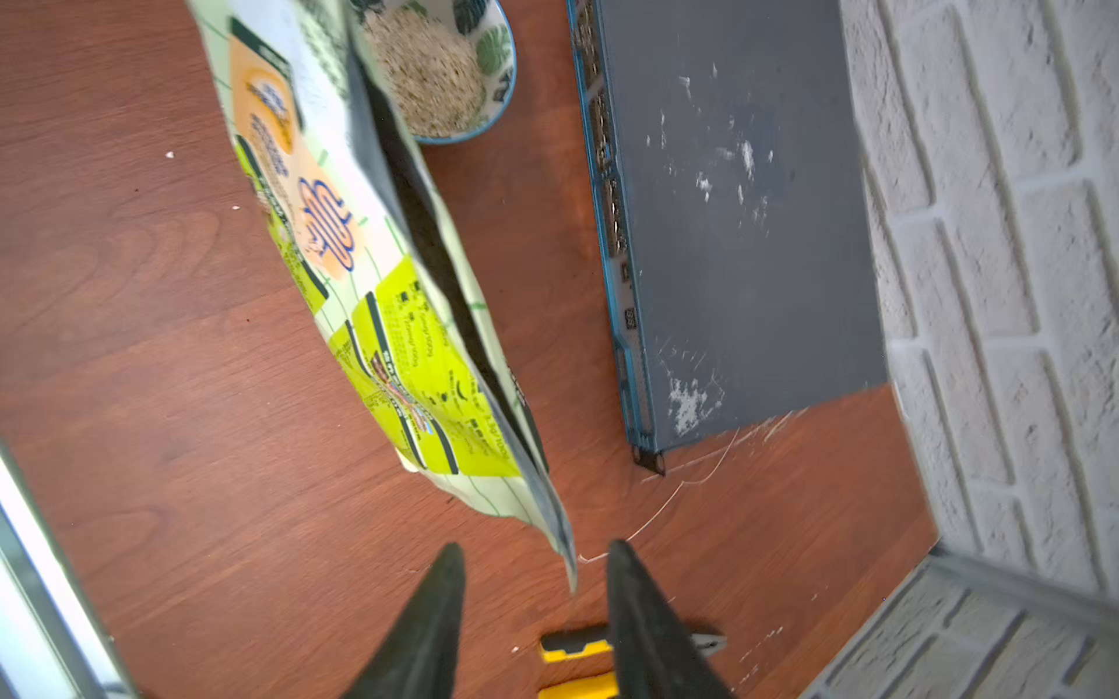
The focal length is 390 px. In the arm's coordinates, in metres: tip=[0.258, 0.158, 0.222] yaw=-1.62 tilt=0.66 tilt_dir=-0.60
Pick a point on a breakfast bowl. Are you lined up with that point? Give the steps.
Breakfast bowl: at (497, 57)
Where the gripper would land, going straight down: (434, 440)
Error right in the image ≈ 0.029 m
Error up in the image ≈ 0.252 m
Image right, in the arm's axes = (cos(yaw), sin(yaw)) = (cos(-1.62), sin(-1.62)) = (-0.049, -0.999)
Image up, in the arm's axes = (-sin(yaw), cos(yaw)) = (0.999, -0.049)
Move = error right · image right + error up · image up = 0.029 · (-0.049, -0.999) + 0.252 · (0.999, -0.049) = (0.250, -0.041) m
Target = tip + move = (0.258, 0.158) + (0.250, -0.041) = (0.508, 0.117) m
Length of the move = √(0.250² + (-0.041)²) = 0.253 m
Lined up (within 0.02 m)? 0.253 ≥ 0.02, so no
